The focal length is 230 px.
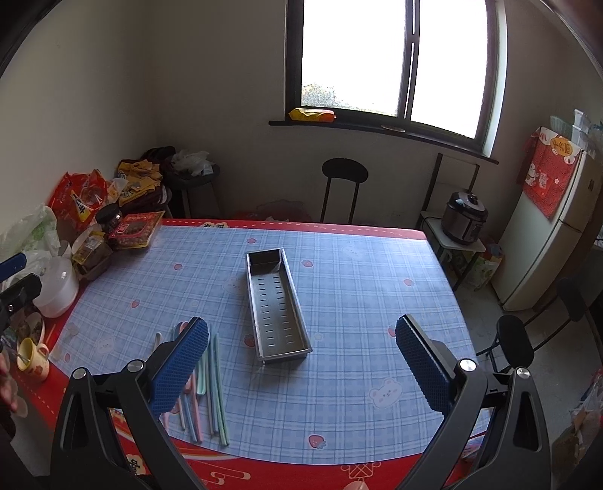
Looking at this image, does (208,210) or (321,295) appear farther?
(208,210)

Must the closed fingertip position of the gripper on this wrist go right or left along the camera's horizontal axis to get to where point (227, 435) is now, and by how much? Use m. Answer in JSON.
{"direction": "left", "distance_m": 0.122}

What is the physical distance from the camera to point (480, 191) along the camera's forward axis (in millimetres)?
1307

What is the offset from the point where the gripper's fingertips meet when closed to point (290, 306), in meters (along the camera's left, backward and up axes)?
(0.023, -0.373, -0.087)

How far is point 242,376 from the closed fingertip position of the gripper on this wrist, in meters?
0.333

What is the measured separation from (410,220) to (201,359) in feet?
5.209

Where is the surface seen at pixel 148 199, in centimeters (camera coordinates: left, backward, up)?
(69.0, -87.7, 23.5)

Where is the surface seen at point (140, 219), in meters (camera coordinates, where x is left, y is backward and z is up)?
(0.506, -0.608, 0.098)

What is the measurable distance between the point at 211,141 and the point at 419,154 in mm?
1282

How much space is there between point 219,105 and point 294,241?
3.337 ft

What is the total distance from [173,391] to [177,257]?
616 millimetres

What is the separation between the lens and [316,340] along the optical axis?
44.0cm

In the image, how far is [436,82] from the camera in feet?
3.294

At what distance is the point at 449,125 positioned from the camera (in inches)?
46.98

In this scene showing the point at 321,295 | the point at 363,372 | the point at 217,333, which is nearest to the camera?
the point at 363,372

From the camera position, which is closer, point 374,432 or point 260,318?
point 374,432

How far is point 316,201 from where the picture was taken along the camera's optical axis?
1.476 meters

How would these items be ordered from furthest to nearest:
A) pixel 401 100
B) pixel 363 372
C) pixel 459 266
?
pixel 459 266 → pixel 401 100 → pixel 363 372

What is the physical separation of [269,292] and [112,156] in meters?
1.110

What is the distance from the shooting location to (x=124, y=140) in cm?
89.4

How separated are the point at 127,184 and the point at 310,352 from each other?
1131 millimetres

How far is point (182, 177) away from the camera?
1083mm

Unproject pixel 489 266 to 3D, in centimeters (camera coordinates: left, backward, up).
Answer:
(-142.8, -131.1, -11.7)

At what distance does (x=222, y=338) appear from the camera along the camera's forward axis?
0.434 m

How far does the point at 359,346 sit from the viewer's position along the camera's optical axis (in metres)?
0.429

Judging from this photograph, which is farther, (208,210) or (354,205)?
(208,210)

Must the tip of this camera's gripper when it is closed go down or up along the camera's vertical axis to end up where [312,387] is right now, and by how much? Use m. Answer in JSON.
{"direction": "down", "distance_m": 0.209}
